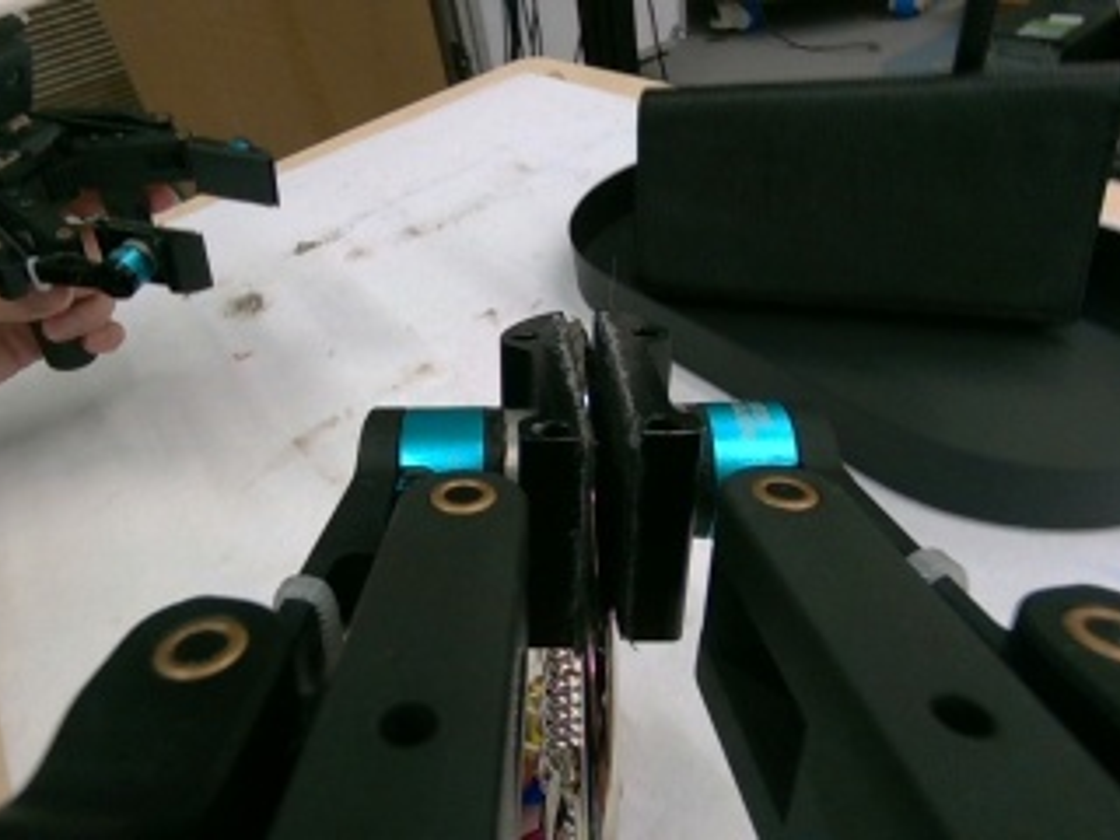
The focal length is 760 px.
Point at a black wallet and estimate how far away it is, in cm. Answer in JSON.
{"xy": [897, 194], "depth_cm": 31.3}
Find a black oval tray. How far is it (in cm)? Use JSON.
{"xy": [1044, 428], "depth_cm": 27.3}
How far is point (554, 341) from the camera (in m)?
0.109
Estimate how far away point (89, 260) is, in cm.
27.2
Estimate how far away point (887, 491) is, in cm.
26.7
